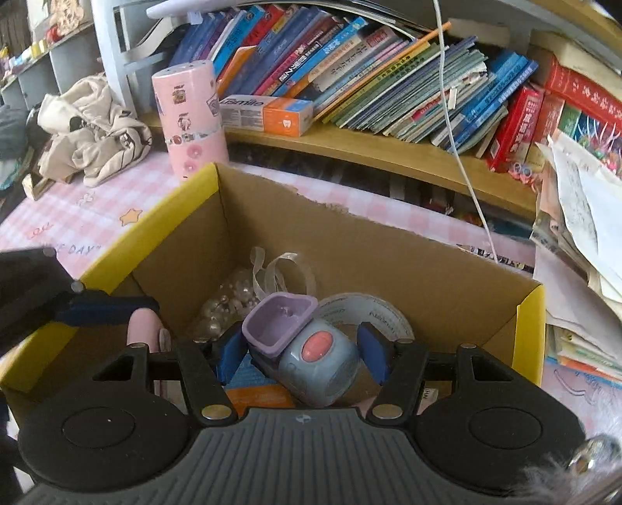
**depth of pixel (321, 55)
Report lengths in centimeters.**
32.8

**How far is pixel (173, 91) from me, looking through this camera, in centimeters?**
27.8

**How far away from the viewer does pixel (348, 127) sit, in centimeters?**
39.6

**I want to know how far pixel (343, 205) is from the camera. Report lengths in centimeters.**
34.4

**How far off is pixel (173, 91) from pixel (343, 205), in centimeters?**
25.0

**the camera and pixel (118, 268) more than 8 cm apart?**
Yes

